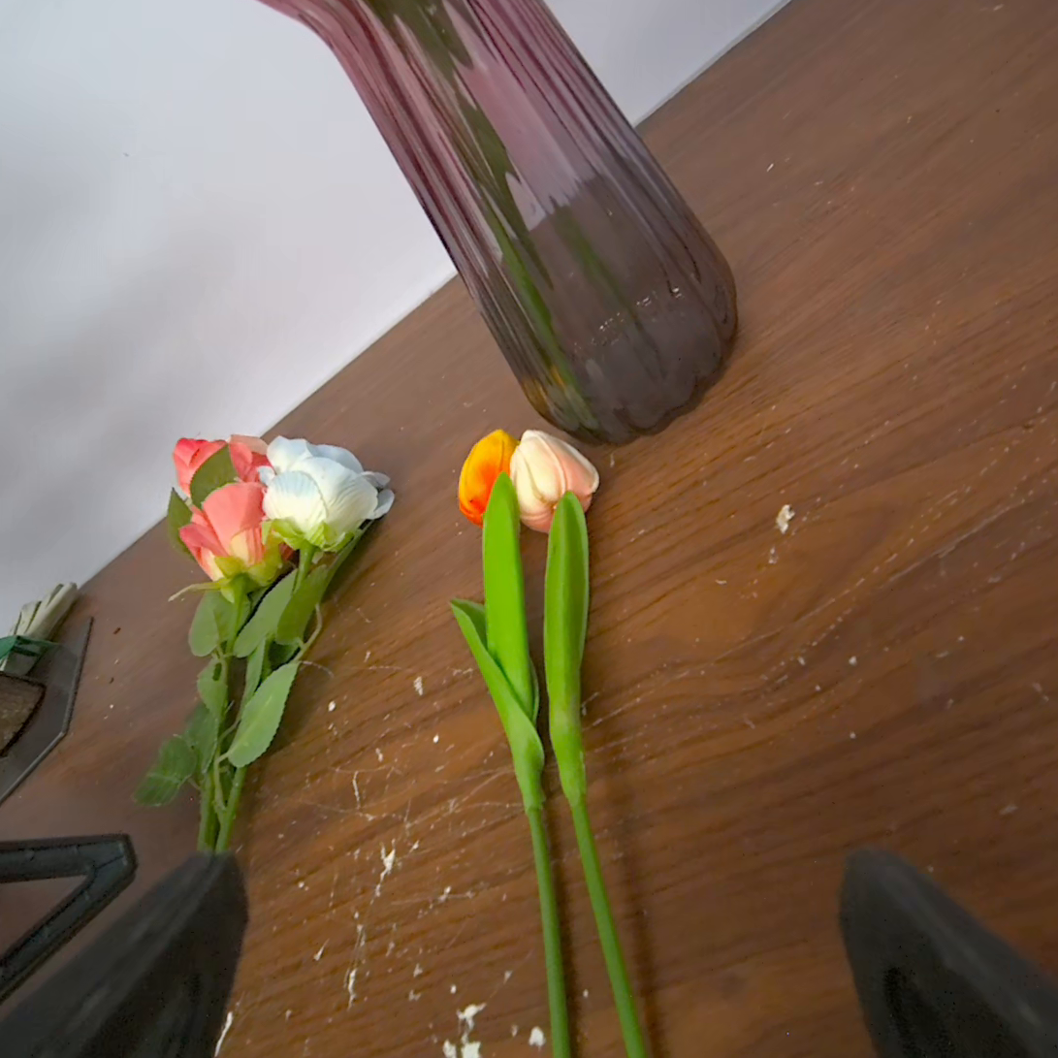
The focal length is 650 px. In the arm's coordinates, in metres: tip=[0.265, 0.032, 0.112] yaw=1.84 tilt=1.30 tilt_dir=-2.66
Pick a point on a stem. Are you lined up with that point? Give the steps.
Stem: at (583, 825)
Going straight down, the gripper lands at: (794, 1018)
Error right in the image ≈ -0.044 m
Error up in the image ≈ 0.045 m
Image right, in the arm's axes = (cos(yaw), sin(yaw)) = (cos(1.84), sin(1.84)) = (-0.266, 0.964)
Image up, in the arm's axes = (-sin(yaw), cos(yaw)) = (-0.964, -0.266)
Move = error right × image right + error up × image up = -0.044 × (-0.266, 0.964) + 0.045 × (-0.964, -0.266) = (-0.032, -0.054) m
Target = tip + move = (0.265, 0.032) + (-0.032, -0.054) = (0.233, -0.022) m
Length of the move = √((-0.032)² + (-0.054)²) = 0.063 m
Lined up (within 0.02 m)? 0.063 ≥ 0.02, so no
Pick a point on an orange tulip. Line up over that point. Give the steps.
Orange tulip: at (493, 450)
Going straight down, the gripper lands at: (794, 1018)
Error right in the image ≈ -0.072 m
Error up in the image ≈ 0.211 m
Image right, in the arm's axes = (cos(yaw), sin(yaw)) = (cos(1.84), sin(1.84)) = (-0.266, 0.964)
Image up, in the arm's axes = (-sin(yaw), cos(yaw)) = (-0.964, -0.266)
Move = error right × image right + error up × image up = -0.072 × (-0.266, 0.964) + 0.211 × (-0.964, -0.266) = (-0.184, -0.126) m
Target = tip + move = (0.265, 0.032) + (-0.184, -0.126) = (0.081, -0.094) m
Length of the move = √((-0.184)² + (-0.126)²) = 0.223 m
Lined up to begin with (within 0.02 m)? 0.223 ≥ 0.02, so no
